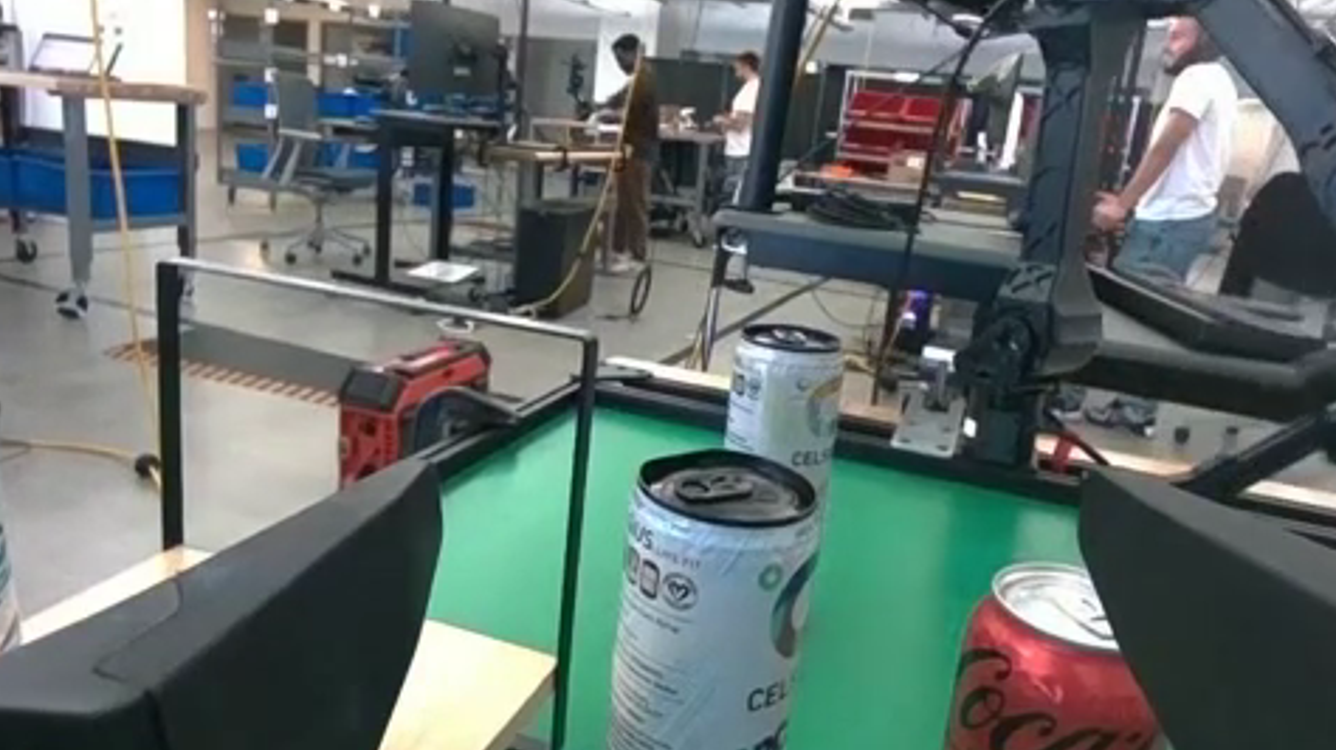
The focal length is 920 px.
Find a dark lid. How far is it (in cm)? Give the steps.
Pixel: (734, 489)
Edge pixels: (644, 487), (810, 487)
Apparent size = 810 - 644 = 166 px
Physical size ≈ 4.9 cm
Distance = focal length * physical size / apparent size = 920 * 4.9 / 166 = 27.2 cm
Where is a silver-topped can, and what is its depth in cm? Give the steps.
Pixel: (790, 353)
Edge pixels: (728, 406), (834, 418)
Apparent size = sqrt((834 - 728)^2 + (418 - 406)^2) = 107 px
Physical size ≈ 5.4 cm
Distance = focal length * physical size / apparent size = 920 * 5.4 / 107 = 46.4 cm
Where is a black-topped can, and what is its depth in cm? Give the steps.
Pixel: (720, 556)
Edge pixels: (618, 640), (797, 661)
Apparent size = sqrt((797 - 618)^2 + (661 - 640)^2) = 180 px
Physical size ≈ 5.2 cm
Distance = focal length * physical size / apparent size = 920 * 5.2 / 180 = 26.6 cm
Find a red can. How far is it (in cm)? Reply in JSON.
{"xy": [1052, 745], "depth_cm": 26.3}
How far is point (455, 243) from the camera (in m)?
5.260
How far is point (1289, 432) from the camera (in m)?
0.664
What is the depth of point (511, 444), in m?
0.727
